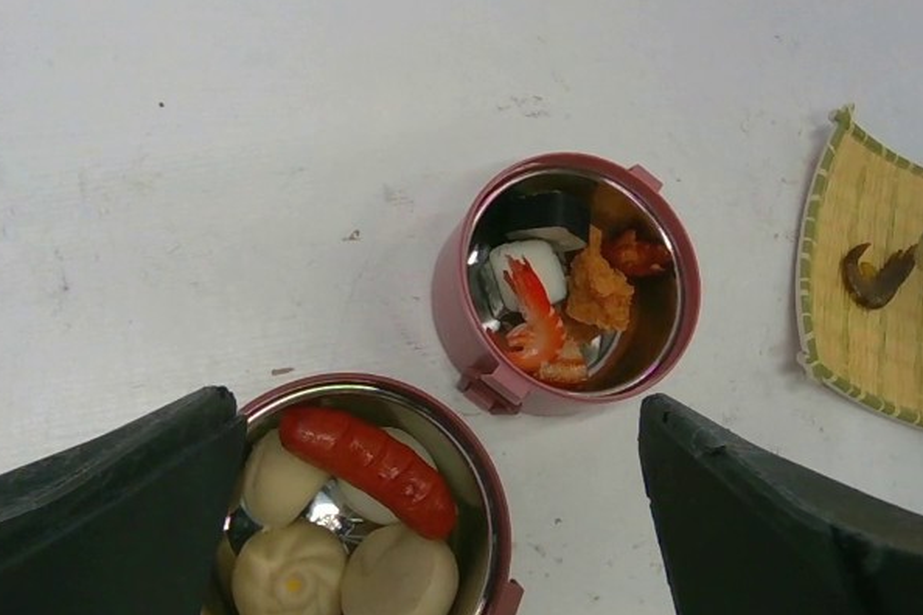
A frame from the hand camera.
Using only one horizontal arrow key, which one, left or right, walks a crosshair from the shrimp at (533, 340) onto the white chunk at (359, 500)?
left
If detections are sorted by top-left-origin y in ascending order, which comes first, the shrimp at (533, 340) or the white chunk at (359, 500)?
the shrimp
